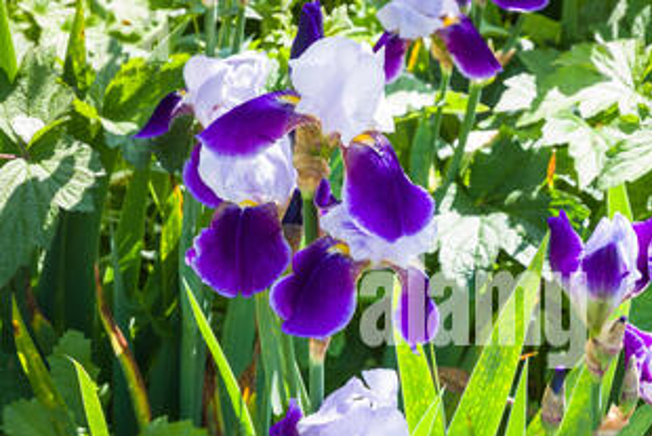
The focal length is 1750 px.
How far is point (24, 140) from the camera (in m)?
1.60
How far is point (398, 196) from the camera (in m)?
1.17
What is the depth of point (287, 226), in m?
1.24
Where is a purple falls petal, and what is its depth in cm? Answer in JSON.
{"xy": [253, 125], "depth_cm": 115.7}
